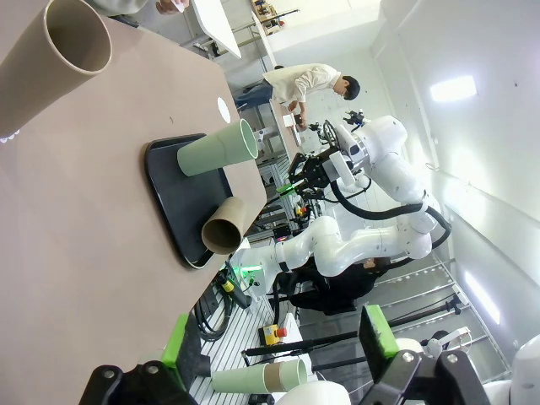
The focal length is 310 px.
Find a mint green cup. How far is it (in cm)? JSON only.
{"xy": [231, 145], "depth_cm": 58.5}
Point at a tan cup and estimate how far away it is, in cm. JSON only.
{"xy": [222, 234], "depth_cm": 67.6}
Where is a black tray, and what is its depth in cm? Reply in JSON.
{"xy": [186, 200], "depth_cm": 62.6}
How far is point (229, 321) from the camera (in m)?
0.929
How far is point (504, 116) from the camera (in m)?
1.806
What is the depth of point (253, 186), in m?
1.109
